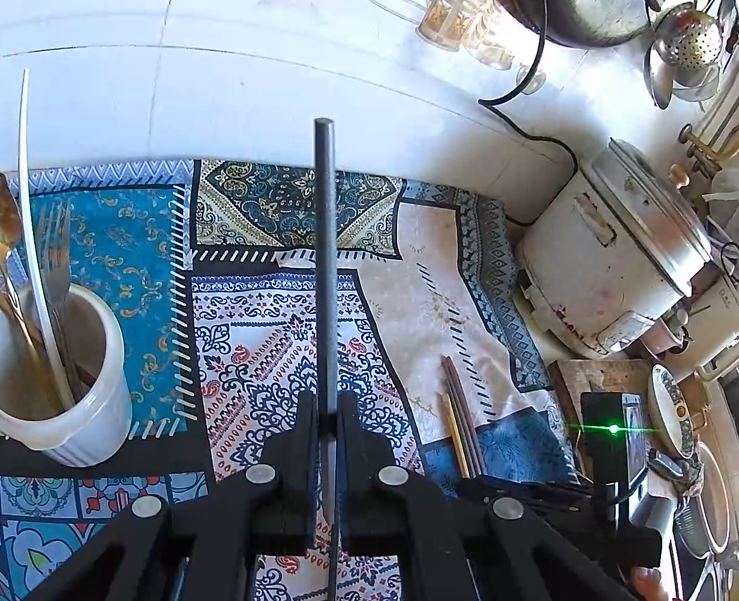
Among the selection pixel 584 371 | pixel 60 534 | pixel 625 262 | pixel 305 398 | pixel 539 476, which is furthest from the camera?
pixel 584 371

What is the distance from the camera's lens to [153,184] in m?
0.30

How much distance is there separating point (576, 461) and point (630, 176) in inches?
13.80

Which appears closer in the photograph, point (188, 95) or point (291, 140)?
point (188, 95)

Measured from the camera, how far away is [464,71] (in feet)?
1.09

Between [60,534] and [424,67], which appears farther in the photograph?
[424,67]

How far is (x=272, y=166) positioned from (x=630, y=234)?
41.9 cm

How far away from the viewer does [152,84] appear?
0.24 m

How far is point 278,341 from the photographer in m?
0.30

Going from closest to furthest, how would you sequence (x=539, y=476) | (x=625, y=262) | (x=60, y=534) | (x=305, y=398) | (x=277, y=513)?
1. (x=277, y=513)
2. (x=305, y=398)
3. (x=60, y=534)
4. (x=539, y=476)
5. (x=625, y=262)

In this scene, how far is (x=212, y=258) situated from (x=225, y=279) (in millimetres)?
27

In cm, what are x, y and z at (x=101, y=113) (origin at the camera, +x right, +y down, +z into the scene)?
(-23.4, -17.3, 23.3)

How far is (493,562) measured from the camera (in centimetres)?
5.8

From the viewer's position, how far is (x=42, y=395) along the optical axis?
14.5cm

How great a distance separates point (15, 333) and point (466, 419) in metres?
0.36

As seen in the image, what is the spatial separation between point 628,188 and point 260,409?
47.3 centimetres

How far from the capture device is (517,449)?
34.4 centimetres

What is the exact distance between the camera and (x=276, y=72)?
0.28 meters

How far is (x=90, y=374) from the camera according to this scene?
0.17 m

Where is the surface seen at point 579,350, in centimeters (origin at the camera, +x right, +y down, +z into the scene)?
(30.9, 7.0, 47.4)

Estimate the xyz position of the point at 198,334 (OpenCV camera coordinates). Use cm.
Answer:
(-13.7, 2.7, 27.3)

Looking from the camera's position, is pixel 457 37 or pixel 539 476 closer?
pixel 457 37

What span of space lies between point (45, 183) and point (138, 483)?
0.28m
